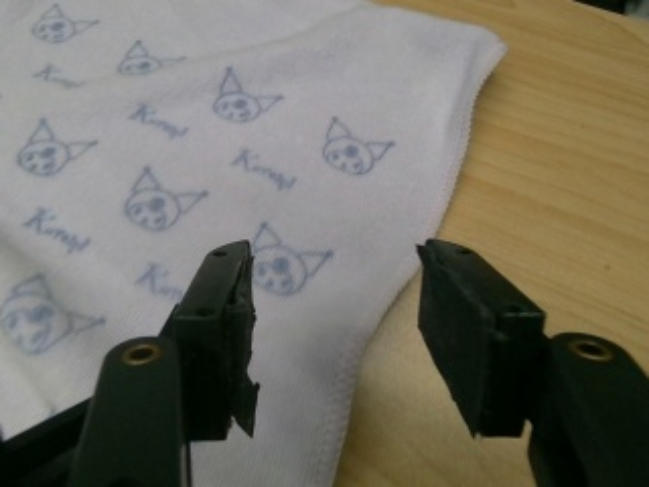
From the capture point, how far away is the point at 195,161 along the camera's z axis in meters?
0.179

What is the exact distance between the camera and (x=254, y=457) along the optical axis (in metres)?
0.113

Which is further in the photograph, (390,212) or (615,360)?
(390,212)

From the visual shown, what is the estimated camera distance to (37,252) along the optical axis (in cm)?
15.4

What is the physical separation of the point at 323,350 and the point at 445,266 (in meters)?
0.071

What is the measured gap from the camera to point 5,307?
0.458 ft

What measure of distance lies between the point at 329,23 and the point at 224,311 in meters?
0.198

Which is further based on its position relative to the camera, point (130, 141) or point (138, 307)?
point (130, 141)

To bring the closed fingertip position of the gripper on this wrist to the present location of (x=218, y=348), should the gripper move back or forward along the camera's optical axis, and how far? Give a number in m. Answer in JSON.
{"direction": "back", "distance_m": 0.043}

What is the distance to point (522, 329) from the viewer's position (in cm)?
7.1

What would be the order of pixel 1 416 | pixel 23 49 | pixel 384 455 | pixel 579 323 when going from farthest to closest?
pixel 23 49 > pixel 579 323 > pixel 384 455 > pixel 1 416

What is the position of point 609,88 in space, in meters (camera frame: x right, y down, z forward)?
(0.137, -0.075, 0.219)

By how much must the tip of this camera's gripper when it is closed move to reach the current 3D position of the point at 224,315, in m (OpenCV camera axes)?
(-0.019, 0.006, -0.040)

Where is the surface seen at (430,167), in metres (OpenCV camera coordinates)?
(0.044, -0.032, 0.188)

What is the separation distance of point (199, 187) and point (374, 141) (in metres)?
0.077

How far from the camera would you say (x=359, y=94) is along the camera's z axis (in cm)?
20.5

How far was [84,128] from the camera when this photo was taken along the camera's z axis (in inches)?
7.18

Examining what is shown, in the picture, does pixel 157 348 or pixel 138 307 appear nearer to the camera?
pixel 157 348

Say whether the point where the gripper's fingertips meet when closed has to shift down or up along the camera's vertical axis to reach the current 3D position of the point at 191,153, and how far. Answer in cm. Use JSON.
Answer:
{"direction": "up", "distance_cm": 4.4}

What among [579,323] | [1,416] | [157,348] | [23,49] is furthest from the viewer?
[23,49]

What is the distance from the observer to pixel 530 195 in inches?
7.29

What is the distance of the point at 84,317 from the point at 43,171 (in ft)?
0.224

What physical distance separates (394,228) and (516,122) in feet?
0.273

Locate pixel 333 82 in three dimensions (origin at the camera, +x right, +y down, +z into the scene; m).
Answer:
(0.004, -0.076, 0.207)

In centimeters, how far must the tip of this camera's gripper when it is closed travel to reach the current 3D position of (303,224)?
6.0

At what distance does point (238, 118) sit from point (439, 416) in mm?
142

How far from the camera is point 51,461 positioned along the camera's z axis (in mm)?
60
